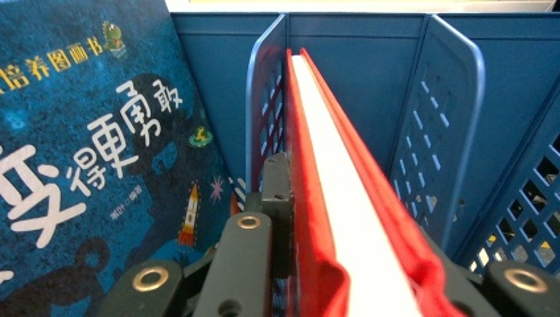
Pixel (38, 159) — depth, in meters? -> 0.104 metres
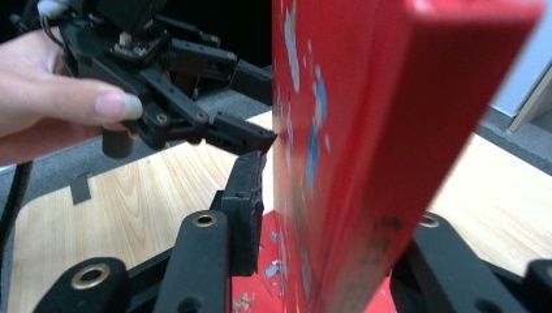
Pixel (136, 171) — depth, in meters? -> 0.389 metres
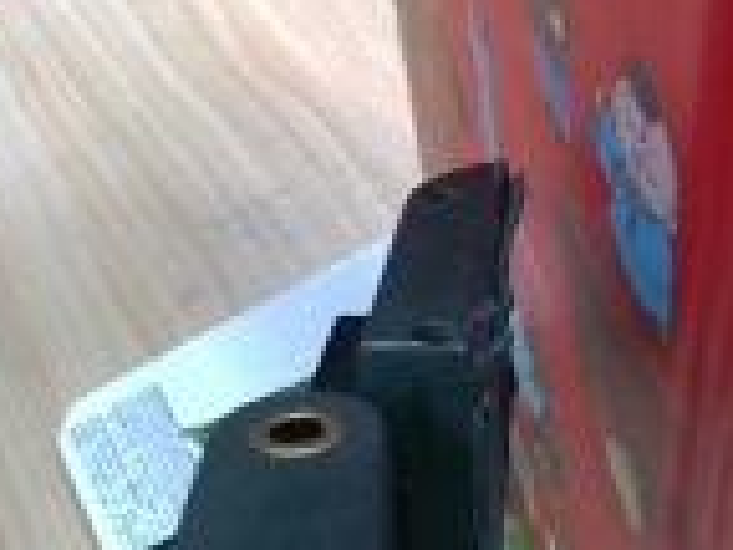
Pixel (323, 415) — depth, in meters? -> 0.071 metres
